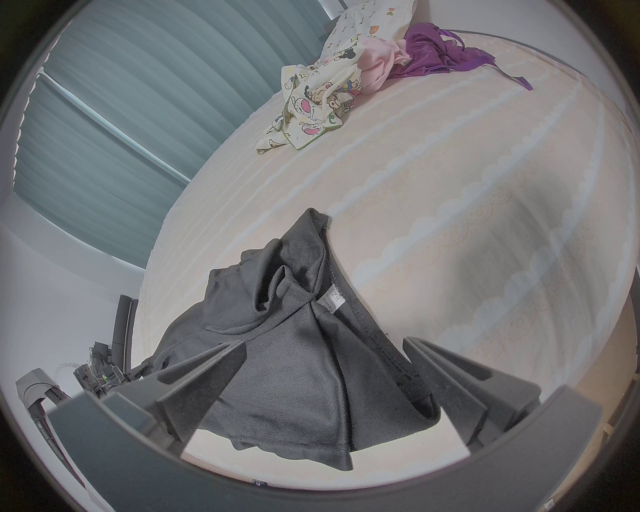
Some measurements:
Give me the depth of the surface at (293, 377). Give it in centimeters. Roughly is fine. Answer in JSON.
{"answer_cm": 12}

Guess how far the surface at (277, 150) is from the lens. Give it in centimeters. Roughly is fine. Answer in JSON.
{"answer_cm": 33}

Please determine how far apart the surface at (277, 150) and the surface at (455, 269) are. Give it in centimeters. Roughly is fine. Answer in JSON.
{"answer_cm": 37}

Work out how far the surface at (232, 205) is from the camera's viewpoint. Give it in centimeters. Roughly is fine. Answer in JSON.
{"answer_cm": 33}

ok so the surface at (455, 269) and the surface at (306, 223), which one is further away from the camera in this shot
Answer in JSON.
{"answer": "surface at (306, 223)"}

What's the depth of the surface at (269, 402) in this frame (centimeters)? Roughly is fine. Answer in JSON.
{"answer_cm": 12}

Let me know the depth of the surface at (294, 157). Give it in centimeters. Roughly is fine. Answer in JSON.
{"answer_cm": 27}

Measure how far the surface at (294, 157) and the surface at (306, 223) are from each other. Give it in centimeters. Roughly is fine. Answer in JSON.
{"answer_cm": 17}

